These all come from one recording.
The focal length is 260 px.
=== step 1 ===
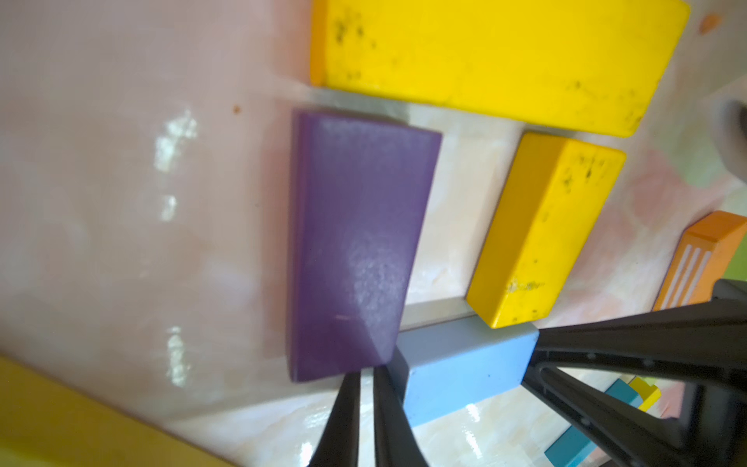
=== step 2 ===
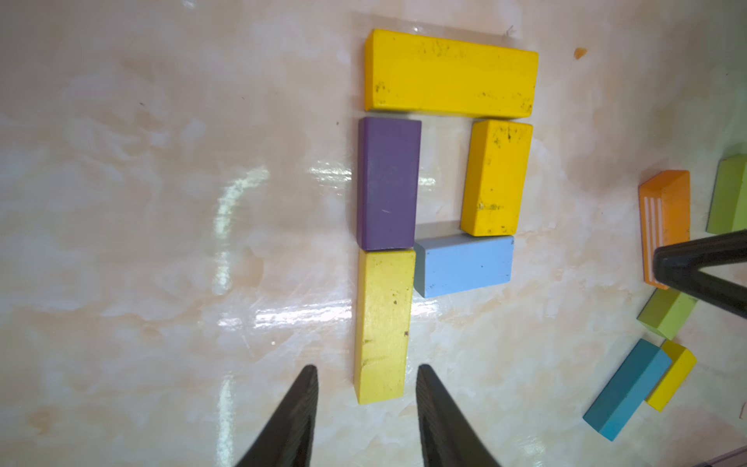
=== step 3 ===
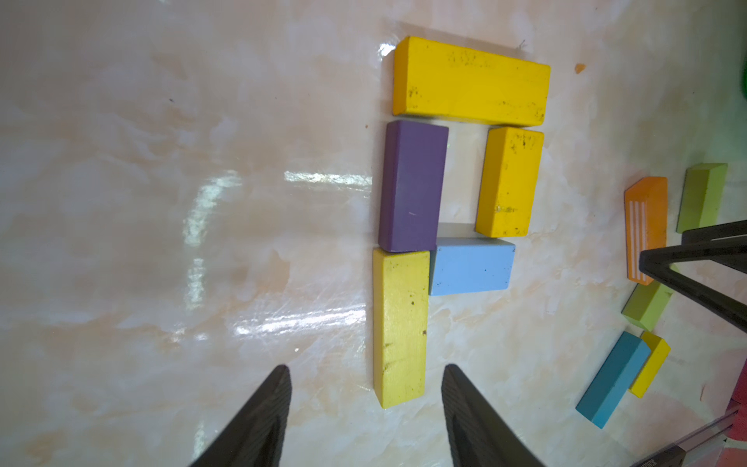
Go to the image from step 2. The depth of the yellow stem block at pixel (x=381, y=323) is 5.7 inches.
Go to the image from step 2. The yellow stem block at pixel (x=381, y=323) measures 1.2 inches across.
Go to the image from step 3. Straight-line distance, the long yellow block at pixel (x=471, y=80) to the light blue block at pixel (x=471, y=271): 3.8 inches.
